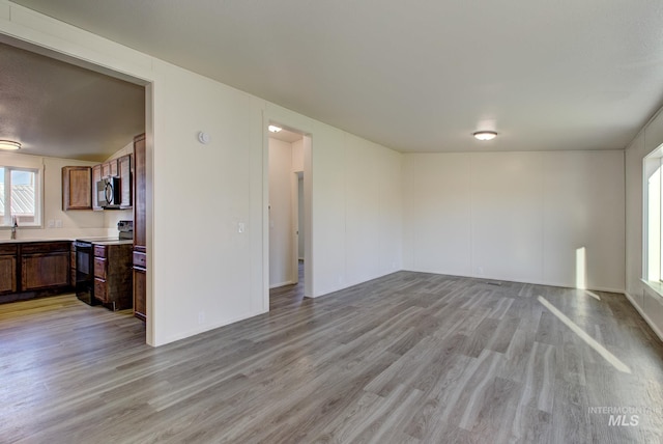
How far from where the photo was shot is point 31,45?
2.41 meters

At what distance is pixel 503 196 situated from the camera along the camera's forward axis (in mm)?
6820

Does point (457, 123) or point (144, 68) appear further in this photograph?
point (457, 123)

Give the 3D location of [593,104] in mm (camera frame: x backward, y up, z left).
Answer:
(-3883, 1395, -3104)

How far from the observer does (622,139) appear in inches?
211

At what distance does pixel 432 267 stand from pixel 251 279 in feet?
15.7

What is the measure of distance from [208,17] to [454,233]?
6.37 metres

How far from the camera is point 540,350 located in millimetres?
3250

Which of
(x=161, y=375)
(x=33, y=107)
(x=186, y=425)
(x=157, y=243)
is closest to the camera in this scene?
(x=186, y=425)

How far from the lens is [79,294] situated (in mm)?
5340

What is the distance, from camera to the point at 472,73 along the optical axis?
3.22m

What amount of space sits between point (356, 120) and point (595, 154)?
15.4 feet

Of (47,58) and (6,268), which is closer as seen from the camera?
(47,58)

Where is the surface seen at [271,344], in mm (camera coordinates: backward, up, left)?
(-3299, -1238, 601)

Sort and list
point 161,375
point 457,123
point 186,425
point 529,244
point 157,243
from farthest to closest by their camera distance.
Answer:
point 529,244 → point 457,123 → point 157,243 → point 161,375 → point 186,425

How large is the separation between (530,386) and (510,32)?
8.93ft

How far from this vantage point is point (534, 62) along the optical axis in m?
2.96

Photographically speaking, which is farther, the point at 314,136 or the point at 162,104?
the point at 314,136

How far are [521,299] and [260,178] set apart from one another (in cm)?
449

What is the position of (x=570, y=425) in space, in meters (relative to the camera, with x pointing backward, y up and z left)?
(-2.06, -1.28, -1.51)

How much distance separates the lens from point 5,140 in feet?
16.9

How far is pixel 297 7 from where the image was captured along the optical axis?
2.27 meters

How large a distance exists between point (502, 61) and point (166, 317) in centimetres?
401
